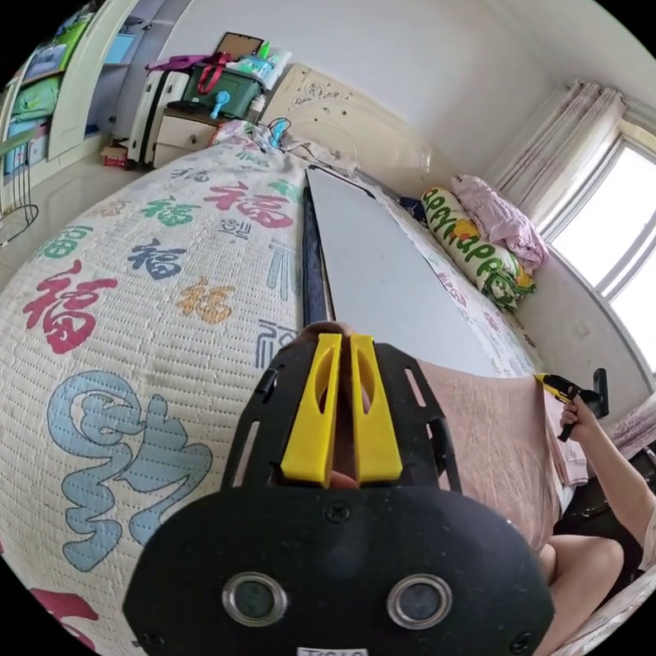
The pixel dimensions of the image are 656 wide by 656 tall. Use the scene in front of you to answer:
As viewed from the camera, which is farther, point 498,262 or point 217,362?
point 498,262

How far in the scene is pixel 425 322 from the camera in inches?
23.37

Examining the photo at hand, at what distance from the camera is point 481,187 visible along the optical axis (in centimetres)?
151.4

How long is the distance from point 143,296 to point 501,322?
1.736 m

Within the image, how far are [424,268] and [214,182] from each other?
854 mm

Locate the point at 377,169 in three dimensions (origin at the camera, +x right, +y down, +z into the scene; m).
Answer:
(0.492, -1.658, 2.064)

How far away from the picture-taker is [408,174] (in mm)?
2102

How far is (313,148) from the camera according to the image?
1.562 meters

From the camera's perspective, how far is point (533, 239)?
1.285 m

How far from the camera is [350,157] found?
6.432ft

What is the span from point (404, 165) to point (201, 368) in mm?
2693

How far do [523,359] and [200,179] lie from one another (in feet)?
5.807

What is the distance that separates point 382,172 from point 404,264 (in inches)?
75.72

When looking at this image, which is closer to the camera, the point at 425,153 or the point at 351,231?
the point at 351,231

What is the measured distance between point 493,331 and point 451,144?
2.327 metres

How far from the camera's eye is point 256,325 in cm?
35.3

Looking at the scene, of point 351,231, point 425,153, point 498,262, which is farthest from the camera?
point 425,153

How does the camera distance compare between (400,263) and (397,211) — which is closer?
(400,263)

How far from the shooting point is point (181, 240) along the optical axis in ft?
1.299

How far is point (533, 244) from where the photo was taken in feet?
4.251

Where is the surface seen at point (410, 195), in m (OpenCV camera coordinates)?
(0.904, -1.490, 2.246)

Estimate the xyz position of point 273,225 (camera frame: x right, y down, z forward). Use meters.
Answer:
(-0.152, -0.276, 0.590)

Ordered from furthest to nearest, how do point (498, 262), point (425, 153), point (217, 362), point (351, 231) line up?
point (425, 153) > point (498, 262) > point (351, 231) > point (217, 362)
